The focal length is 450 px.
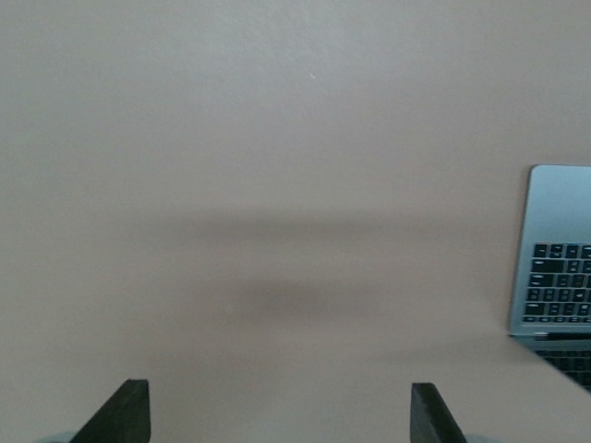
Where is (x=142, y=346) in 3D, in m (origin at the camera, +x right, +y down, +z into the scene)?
(-0.183, 0.150, 0.538)

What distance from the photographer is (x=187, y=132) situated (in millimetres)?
482

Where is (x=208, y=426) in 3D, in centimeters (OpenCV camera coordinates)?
(-11.0, 26.0, 56.4)

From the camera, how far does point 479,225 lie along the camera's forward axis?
0.508 meters

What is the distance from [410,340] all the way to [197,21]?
433 mm

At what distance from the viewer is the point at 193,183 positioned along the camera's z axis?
1.622 ft

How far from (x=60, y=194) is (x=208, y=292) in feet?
0.641

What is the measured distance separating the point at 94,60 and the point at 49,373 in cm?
37.2

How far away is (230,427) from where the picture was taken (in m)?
0.564

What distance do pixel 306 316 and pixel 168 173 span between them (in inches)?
9.00

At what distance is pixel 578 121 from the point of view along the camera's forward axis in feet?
1.578

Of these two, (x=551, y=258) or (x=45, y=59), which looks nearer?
(x=45, y=59)

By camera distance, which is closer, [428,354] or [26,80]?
[26,80]

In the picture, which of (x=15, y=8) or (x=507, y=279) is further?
(x=507, y=279)

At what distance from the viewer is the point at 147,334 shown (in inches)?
21.05

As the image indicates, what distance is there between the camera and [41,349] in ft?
1.767

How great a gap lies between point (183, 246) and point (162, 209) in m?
0.047

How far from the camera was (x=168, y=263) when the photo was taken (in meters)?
0.515

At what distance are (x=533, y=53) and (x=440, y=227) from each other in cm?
21.1

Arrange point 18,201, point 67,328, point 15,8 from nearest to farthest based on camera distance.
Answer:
point 15,8 < point 18,201 < point 67,328

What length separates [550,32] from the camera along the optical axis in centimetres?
46.0

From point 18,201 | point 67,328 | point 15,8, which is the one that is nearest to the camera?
point 15,8

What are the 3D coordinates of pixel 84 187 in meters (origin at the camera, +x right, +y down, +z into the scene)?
(-0.232, -0.037, 0.495)
